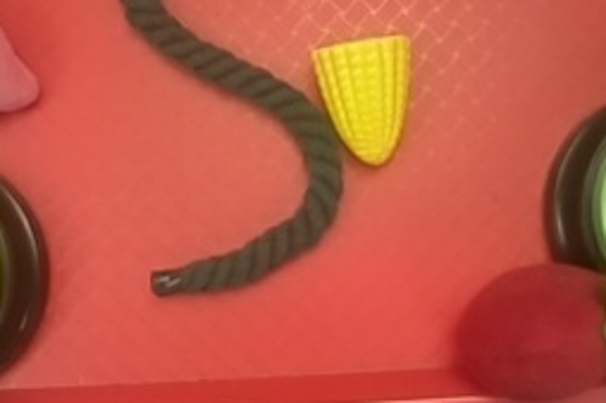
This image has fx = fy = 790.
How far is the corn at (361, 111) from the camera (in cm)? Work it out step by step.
Actual span ≈ 4.0 cm
Opposite edges: (361, 41), (361, 160)
Span in the image = 160 - 41 = 119 px
Depth = focal length * actual span / span in the image = 790 * 4.0 / 119 = 26.6 cm
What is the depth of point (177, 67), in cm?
28.5
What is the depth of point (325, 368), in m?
0.282
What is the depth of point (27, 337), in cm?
27.5
